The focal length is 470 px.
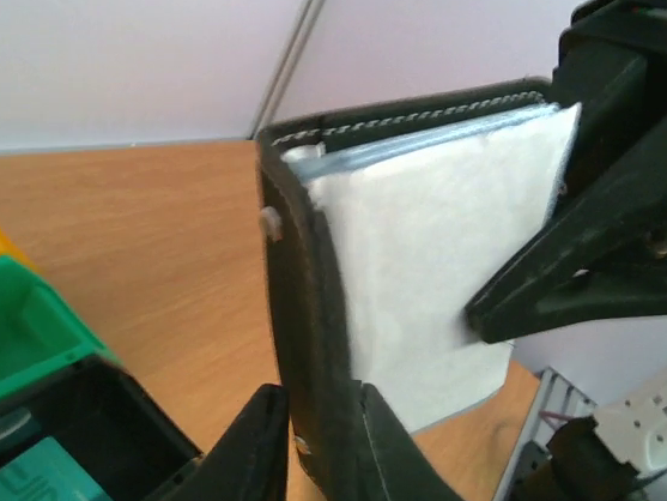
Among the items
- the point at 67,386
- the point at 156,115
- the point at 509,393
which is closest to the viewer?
the point at 67,386

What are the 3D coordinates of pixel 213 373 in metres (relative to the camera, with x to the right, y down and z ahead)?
(-0.124, 0.127, 0.483)

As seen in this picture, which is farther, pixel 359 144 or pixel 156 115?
pixel 156 115

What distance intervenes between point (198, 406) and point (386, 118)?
419 millimetres

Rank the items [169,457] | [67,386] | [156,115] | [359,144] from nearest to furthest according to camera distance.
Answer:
[359,144] < [67,386] < [169,457] < [156,115]

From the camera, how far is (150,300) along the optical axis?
51.7 cm

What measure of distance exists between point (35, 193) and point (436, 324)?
1.963 feet

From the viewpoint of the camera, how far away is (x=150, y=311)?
0.505 m

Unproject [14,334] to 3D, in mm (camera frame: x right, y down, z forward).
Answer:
(-286, 76, 407)

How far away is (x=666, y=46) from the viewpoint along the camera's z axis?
0.399 feet

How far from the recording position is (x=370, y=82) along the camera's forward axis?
2.790 ft

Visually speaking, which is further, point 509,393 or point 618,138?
point 509,393

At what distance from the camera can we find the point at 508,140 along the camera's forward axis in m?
0.095

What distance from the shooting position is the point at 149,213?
2.068ft

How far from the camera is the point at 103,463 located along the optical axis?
361 mm

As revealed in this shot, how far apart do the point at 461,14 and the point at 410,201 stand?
775 mm

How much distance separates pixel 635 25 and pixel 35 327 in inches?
18.54

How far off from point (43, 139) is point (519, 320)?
2.378 feet

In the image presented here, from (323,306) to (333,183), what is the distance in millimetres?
21

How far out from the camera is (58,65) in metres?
0.597

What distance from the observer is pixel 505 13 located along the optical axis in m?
0.713

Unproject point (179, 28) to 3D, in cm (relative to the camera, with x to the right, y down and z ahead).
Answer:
(-23.7, -34.1, 69.9)

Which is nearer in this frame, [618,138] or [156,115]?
[618,138]
